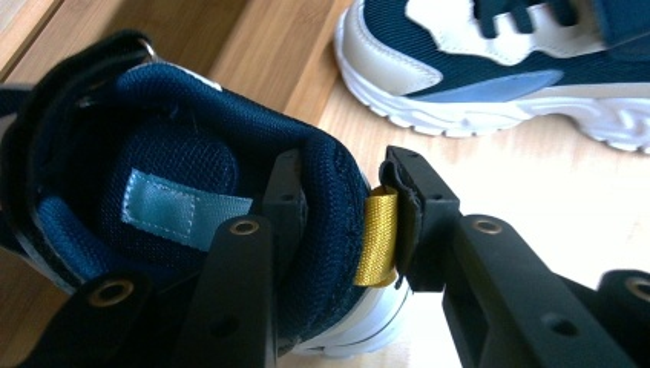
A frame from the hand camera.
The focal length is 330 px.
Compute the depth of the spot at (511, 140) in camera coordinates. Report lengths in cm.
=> 19.5 cm.
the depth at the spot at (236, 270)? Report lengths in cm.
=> 6.2 cm.
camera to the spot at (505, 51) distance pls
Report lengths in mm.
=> 148 mm.
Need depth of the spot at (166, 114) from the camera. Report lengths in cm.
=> 12.0 cm.
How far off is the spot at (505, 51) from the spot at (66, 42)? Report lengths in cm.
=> 27.3 cm.
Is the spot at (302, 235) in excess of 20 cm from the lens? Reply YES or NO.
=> NO.
